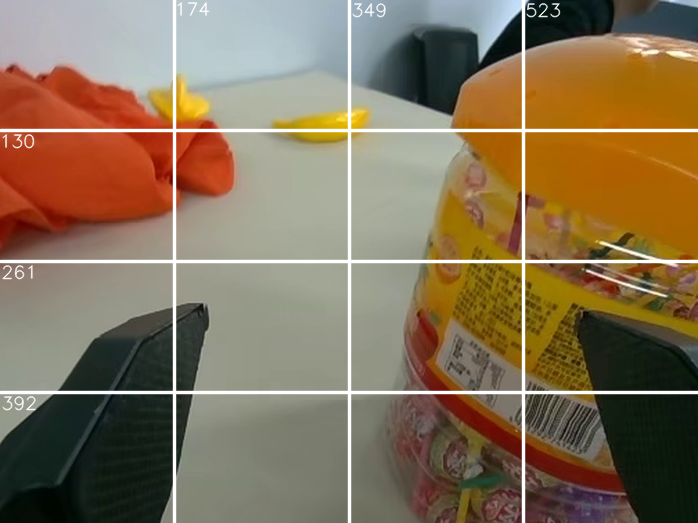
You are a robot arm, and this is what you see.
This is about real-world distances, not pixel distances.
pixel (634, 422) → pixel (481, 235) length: 3.1 inches
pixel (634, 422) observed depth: 3.1 inches
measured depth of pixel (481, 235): 5.9 inches
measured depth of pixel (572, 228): 5.1 inches
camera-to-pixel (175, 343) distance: 3.3 inches
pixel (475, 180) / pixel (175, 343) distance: 4.0 inches
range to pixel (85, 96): 18.4 inches
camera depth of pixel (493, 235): 5.8 inches
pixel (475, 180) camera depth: 6.2 inches
